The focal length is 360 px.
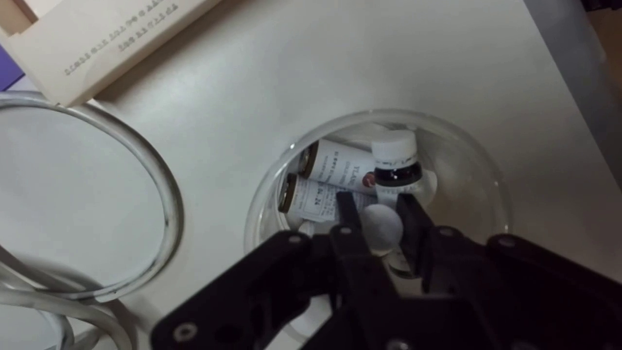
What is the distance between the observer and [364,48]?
0.203 meters

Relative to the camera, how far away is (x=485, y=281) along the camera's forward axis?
94 millimetres

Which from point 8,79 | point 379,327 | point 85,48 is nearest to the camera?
point 379,327

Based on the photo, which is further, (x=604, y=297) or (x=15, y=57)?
(x=15, y=57)

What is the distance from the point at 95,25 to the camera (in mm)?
164

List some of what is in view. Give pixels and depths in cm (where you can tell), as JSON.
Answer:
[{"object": "clear plastic cup", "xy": [488, 155]}, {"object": "bottle", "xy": [382, 227], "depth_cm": 16.3}]

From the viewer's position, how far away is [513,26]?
20.5 cm

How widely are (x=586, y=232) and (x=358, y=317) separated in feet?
0.792

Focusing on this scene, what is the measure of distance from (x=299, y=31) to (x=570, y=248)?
0.231 meters

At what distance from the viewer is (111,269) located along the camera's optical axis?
23.0 centimetres

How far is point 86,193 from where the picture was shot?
216 millimetres

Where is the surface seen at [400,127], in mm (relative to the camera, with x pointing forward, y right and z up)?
(214, 53, 30)

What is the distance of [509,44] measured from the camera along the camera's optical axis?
207mm

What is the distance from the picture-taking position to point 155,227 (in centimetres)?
22.4

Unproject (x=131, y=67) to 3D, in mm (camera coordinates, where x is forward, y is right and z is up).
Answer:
(188, -95, 58)

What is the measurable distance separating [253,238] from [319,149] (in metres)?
0.076

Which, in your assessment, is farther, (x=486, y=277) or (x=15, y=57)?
(x=15, y=57)

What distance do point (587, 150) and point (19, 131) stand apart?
343mm
